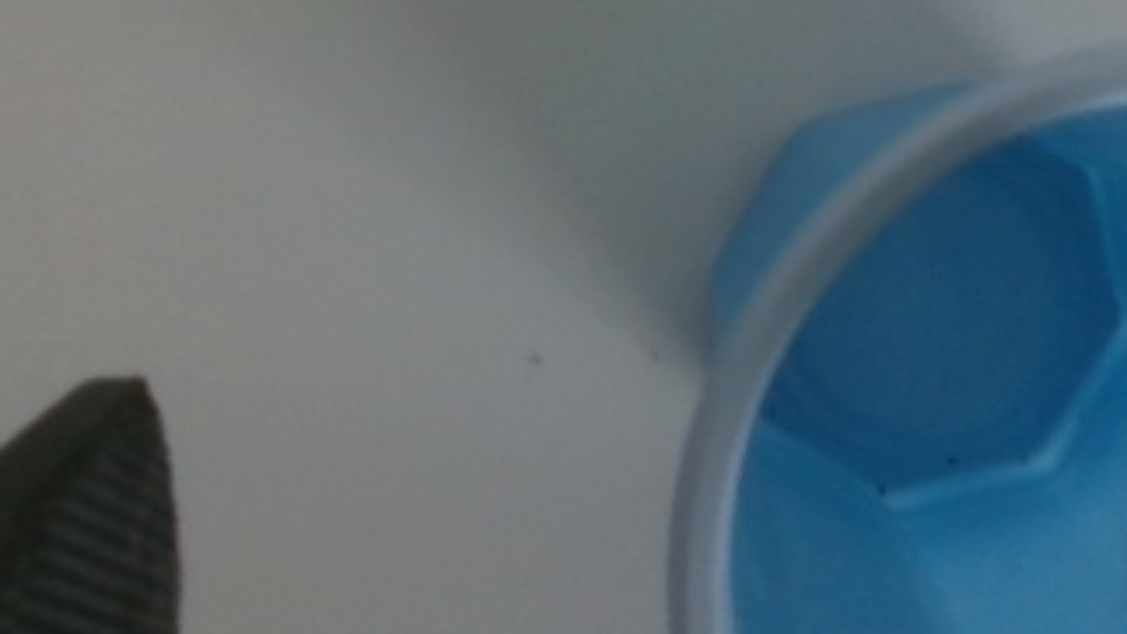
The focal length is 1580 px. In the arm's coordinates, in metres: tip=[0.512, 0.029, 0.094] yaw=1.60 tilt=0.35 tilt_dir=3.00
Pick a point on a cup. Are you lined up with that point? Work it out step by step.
Cup: at (964, 317)
Where the gripper would land: (625, 306)
Gap right in the picture ≈ 0.040 m
Gap up in the picture ≈ -0.003 m
Picture right, in the arm's axes = (cos(yaw), sin(yaw)) = (cos(1.60), sin(1.60)) = (-0.029, 1.000)
Picture up, in the arm's axes = (-sin(yaw), cos(yaw)) = (-1.000, -0.029)
Move = gap right × picture right + gap up × picture up = 0.040 × (-0.029, 1.000) + (-0.003) × (-1.000, -0.029) = (0.002, 0.040) m
Target = tip + move = (0.512, 0.029) + (0.002, 0.040) = (0.514, 0.069) m
Distance to move = √(0.002² + 0.040²) = 0.040 m
Lined up (within 0.02 m)? 0.040 ≥ 0.02, so no
